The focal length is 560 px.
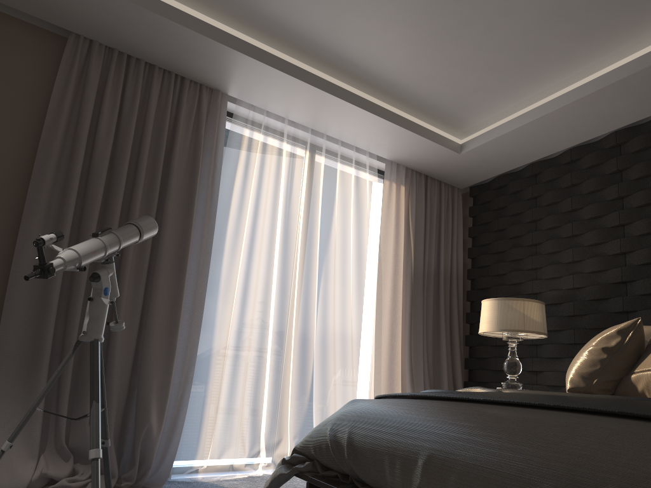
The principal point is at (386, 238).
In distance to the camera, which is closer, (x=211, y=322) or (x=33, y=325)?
(x=33, y=325)

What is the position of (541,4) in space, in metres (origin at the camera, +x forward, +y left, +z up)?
(3.04, -0.84, 1.27)

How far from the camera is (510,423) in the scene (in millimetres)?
1579

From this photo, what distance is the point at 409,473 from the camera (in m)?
1.75

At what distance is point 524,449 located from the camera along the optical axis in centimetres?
143

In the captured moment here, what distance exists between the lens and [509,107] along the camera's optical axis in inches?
164

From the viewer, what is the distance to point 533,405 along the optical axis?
5.64 feet

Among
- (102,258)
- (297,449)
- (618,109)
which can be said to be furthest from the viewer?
(618,109)

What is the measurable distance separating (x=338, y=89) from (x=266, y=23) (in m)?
0.67

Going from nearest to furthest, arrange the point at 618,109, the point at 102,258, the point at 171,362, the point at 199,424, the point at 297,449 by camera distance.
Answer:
the point at 297,449 → the point at 102,258 → the point at 171,362 → the point at 199,424 → the point at 618,109

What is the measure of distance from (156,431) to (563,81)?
331cm

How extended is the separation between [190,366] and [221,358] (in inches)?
9.3

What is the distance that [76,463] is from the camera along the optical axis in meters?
2.90

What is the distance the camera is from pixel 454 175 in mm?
5068

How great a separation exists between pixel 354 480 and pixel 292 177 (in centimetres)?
255

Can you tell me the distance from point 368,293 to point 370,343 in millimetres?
392

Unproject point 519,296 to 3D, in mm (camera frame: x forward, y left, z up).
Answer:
(4507, -1069, -468)

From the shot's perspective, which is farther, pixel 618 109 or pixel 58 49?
pixel 618 109

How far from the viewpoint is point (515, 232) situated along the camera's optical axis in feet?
15.3

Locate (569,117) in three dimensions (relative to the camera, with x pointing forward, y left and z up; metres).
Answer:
(3.88, -1.27, 0.84)

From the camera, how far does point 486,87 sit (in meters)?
3.91

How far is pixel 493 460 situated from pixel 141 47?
312 cm

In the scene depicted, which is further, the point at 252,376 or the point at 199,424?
the point at 252,376
